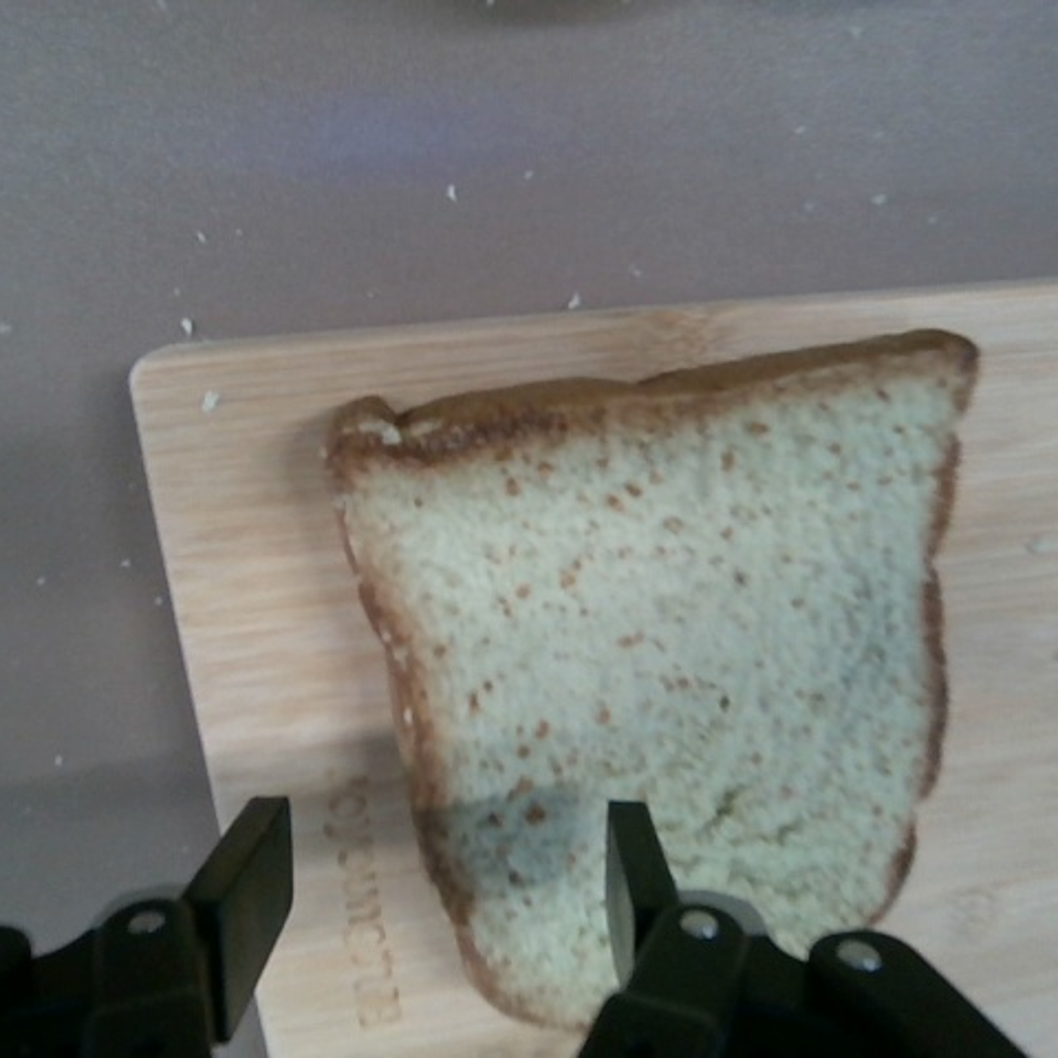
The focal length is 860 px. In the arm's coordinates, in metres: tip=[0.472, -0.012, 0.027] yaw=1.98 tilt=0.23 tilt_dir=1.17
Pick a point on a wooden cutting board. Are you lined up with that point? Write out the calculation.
Wooden cutting board: pixel (263, 571)
Spot straight below the gripper: (453, 843)
Gap right in the image ≈ -0.032 m
Gap up in the image ≈ 0.053 m
Image right, in the arm's axes = (cos(yaw), sin(yaw)) = (cos(1.98), sin(1.98)) = (-0.398, 0.917)
Image up, in the arm's axes = (-sin(yaw), cos(yaw)) = (-0.917, -0.398)
Move = gap right * image right + gap up * image up = -0.032 * (-0.398, 0.917) + 0.053 * (-0.917, -0.398) = (-0.036, -0.050) m
New position = tip + move = (0.472, -0.012) + (-0.036, -0.050) = (0.436, -0.062) m
Length of the move = sqrt((-0.036)^2 + (-0.050)^2) = 0.062 m
Lined up (within 0.02 m)? 0.062 >= 0.02, so no
